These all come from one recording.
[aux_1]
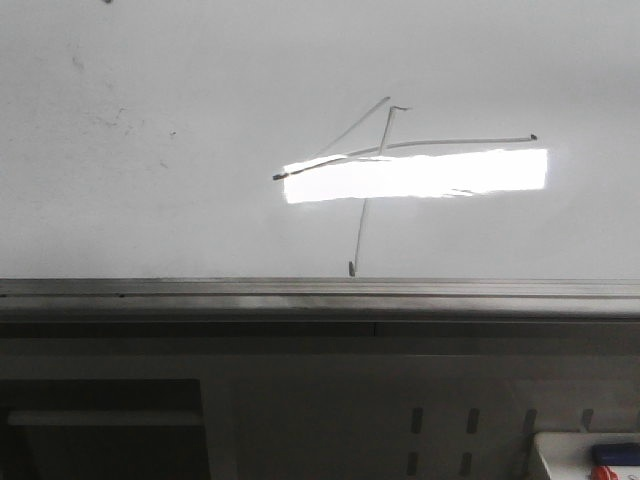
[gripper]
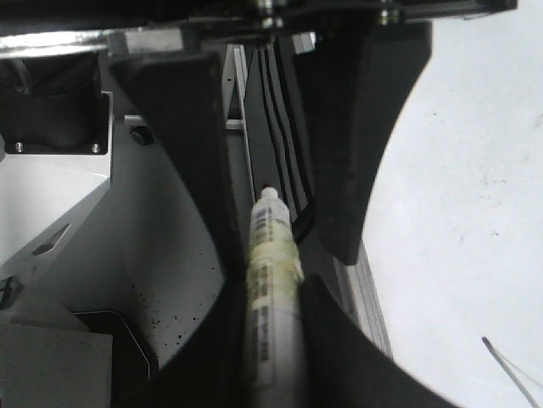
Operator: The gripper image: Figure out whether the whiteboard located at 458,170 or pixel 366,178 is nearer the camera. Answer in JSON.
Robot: {"value": "pixel 366,178"}
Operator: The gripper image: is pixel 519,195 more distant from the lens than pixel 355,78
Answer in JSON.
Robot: {"value": true}
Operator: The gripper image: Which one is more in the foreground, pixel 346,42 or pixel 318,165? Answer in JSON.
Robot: {"value": "pixel 346,42"}
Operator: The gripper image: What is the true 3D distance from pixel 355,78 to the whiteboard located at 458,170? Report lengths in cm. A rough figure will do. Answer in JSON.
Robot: {"value_cm": 23}
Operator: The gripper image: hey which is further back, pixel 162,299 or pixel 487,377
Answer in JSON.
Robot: {"value": "pixel 162,299"}
